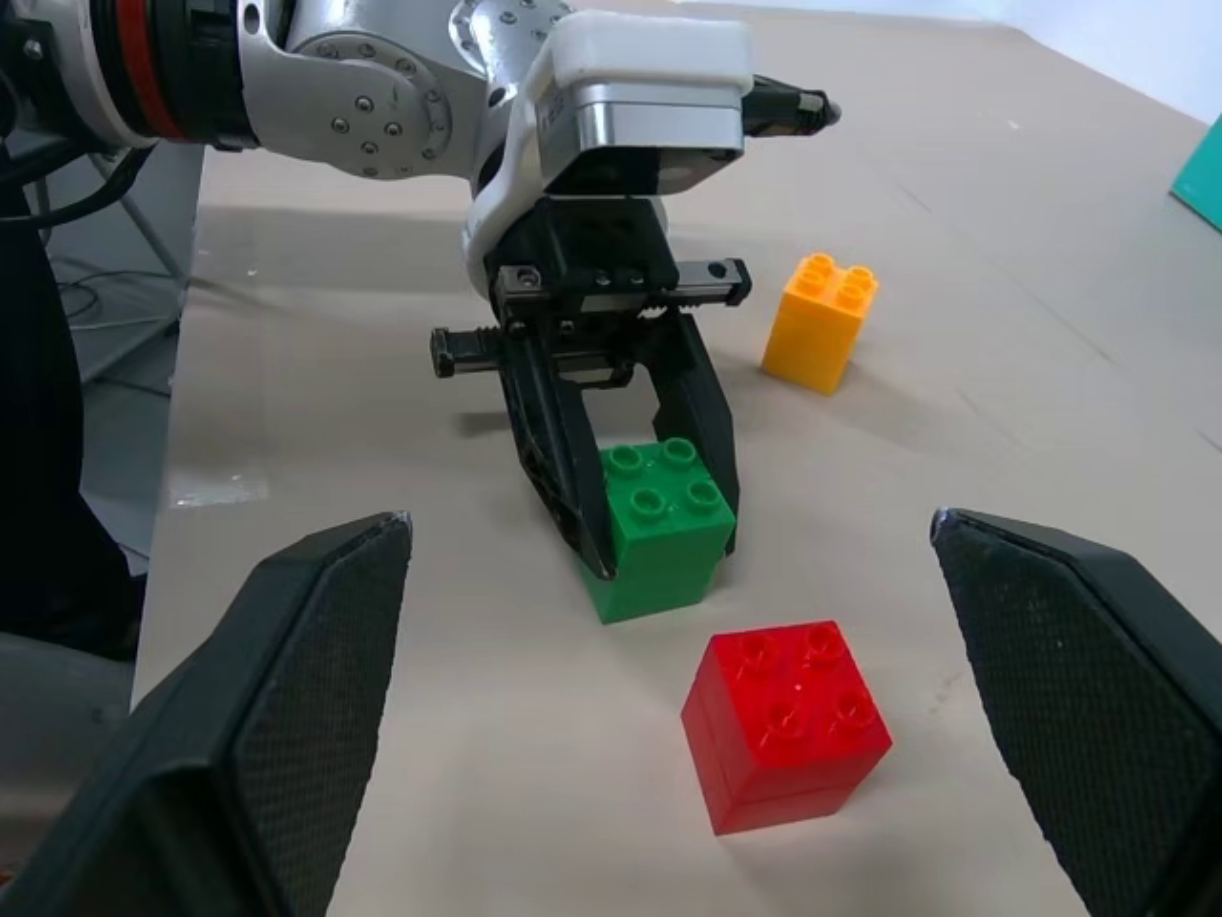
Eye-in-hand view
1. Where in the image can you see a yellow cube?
x=820, y=321
